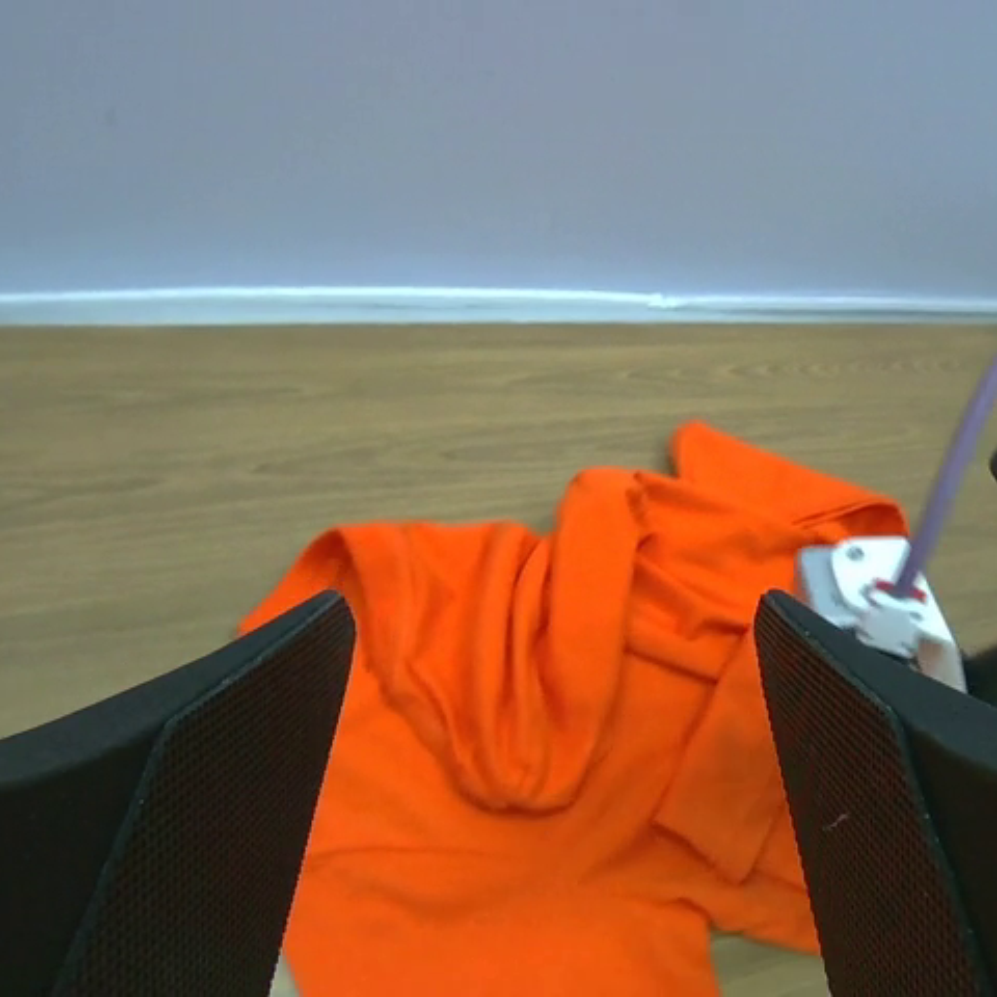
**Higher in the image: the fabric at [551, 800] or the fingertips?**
the fingertips

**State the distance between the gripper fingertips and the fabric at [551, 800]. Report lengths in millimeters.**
280 millimetres

